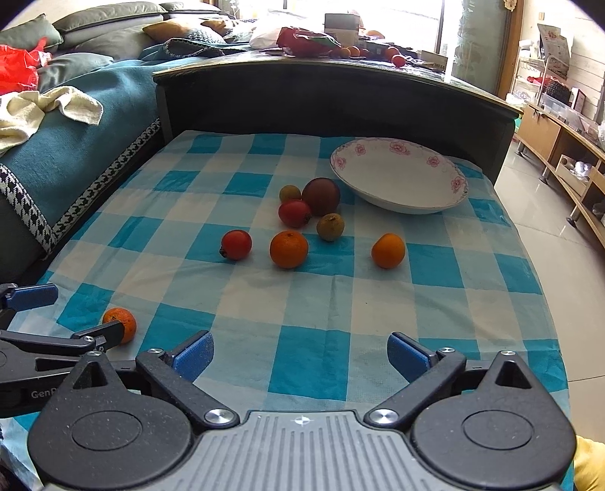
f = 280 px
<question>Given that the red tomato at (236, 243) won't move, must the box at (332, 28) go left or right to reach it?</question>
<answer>left</answer>
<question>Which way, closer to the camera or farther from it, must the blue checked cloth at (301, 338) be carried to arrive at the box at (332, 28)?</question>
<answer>farther</answer>
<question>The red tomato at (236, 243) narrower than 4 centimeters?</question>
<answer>Yes</answer>
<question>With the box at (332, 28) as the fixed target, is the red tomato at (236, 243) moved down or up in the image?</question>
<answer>up</answer>
